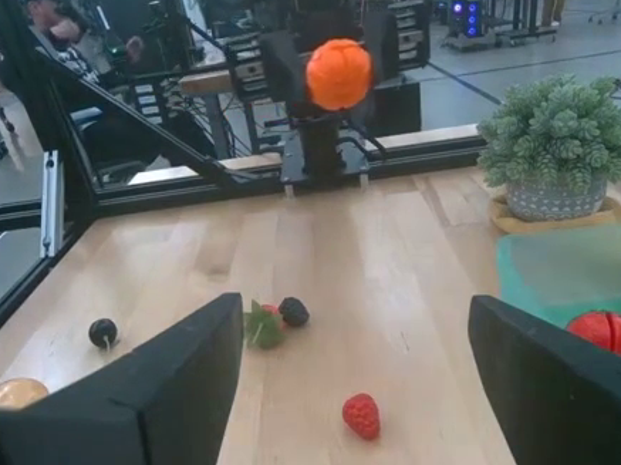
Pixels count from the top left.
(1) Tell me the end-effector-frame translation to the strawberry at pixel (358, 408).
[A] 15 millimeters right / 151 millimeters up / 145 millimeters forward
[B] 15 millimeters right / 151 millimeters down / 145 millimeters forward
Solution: [B]
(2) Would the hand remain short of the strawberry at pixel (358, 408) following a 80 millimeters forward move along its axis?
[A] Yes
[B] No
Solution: [A]
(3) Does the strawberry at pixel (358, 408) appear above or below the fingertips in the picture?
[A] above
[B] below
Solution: [B]
